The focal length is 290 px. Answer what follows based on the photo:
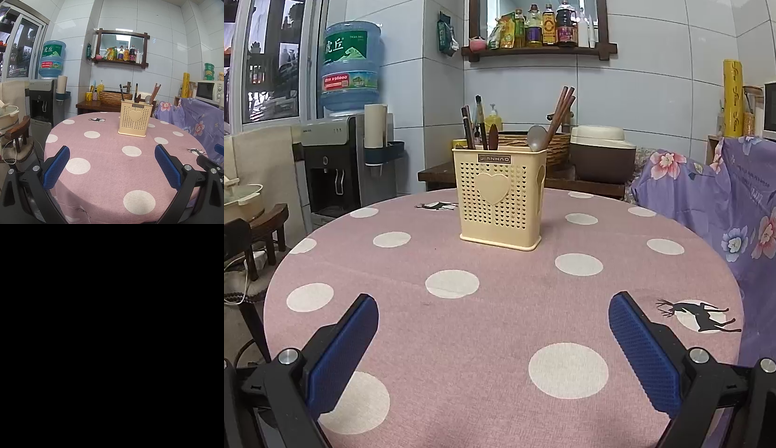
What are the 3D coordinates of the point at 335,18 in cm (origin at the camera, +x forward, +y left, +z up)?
(99.6, 82.3, 102.4)

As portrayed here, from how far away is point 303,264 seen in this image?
389 millimetres

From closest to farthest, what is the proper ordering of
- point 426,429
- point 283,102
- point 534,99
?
point 426,429 < point 283,102 < point 534,99

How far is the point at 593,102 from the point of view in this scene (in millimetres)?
1260

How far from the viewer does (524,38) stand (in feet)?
3.884

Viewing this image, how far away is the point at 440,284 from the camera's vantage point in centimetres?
36.3

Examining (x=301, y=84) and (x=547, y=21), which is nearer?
(x=301, y=84)

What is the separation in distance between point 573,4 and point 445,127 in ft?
3.018

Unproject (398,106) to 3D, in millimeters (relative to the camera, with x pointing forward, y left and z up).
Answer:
(1129, 439, 508)

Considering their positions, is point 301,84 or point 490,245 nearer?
point 490,245

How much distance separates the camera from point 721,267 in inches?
14.40

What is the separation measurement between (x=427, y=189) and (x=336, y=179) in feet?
1.315

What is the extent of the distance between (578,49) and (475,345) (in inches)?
51.57

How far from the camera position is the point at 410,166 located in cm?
121.0

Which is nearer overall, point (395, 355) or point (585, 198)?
point (395, 355)

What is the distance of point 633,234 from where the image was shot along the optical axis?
51.2 centimetres

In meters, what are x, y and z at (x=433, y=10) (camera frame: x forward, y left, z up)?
(0.999, 0.294, 0.947)

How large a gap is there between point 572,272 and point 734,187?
0.924 meters

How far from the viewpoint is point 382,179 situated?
3.802 feet

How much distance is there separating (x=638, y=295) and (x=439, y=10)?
1.370 m

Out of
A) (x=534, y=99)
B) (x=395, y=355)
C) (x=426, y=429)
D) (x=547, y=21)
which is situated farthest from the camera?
(x=534, y=99)

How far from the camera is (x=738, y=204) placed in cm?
79.3

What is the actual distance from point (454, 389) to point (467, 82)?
1.498m
